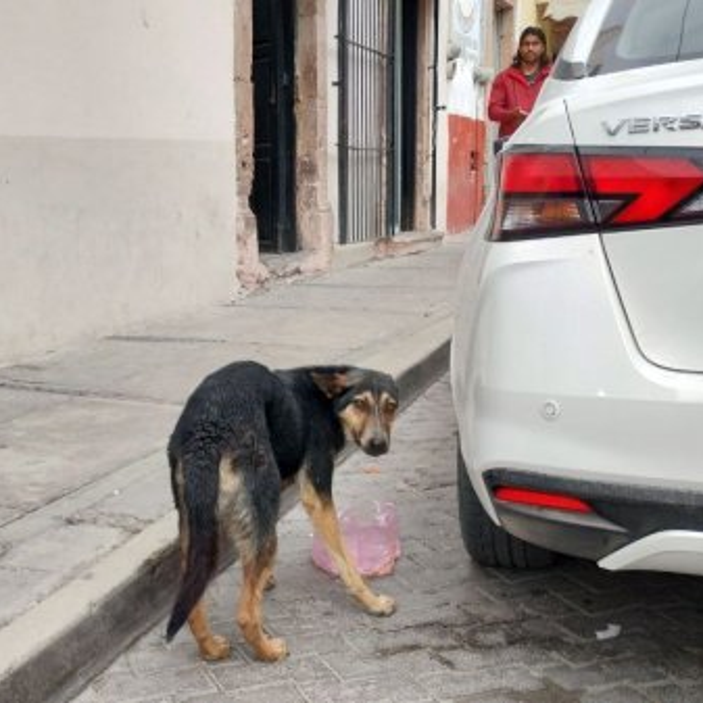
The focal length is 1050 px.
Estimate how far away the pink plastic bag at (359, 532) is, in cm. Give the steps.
Edges: (311, 548), (401, 547)
Physical size ~ 28.3 cm
Apparent size = sqrt((401 - 311)**2 + (548 - 547)**2) = 90 px
Depth = focal length * physical size / apparent size = 1050 * 28.3 / 90 = 330.2 cm
